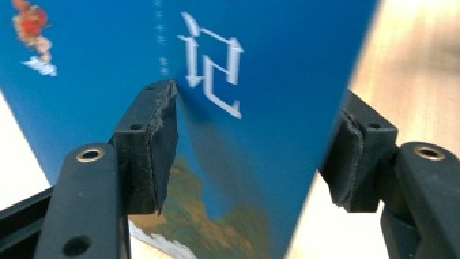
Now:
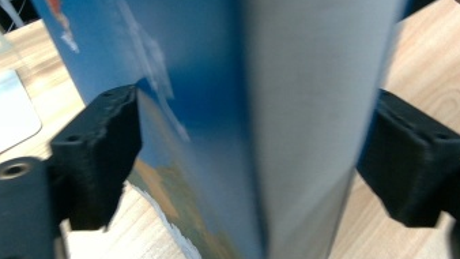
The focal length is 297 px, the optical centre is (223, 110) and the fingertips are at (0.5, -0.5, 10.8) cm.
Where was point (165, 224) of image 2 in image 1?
[141, 238]
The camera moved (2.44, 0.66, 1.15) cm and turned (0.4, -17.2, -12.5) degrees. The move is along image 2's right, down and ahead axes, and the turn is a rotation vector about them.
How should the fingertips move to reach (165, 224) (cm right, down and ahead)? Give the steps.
Match in image 1: (141, 238)
Lens distortion: small
Without the rotation = (141, 238) rotated by (-0.4, 17.2, 12.5) degrees = (207, 224)
Shift in x = 207 - 165 = 42 px
Pixels from centre = 207 - 223 = -16 px
Depth = (focal length × move right - pixels from centre × move ahead) / shift = (297 × 2.44 - (-16) × 1.15) / 42 = (724.68 - (-18.4)) / 42 = 743.08 / 42 = 17.7 cm
Right of the camera = (x - centre x) × depth / focal length = (165 - 223) × 17.7 / 297 = -3.5 cm
Down from the camera = (y - centre y) × depth / focal length = (224 - 110) × 17.7 / 297 = 6.8 cm
From the fingertips = (right, down, depth) - fingertips = (-3.5, 6.8, 17.7) - (0.5, -0.5, 10.8) = (-4.0, 7.3, 6.9) cm
If I closed now, would that point be between the fingertips? no
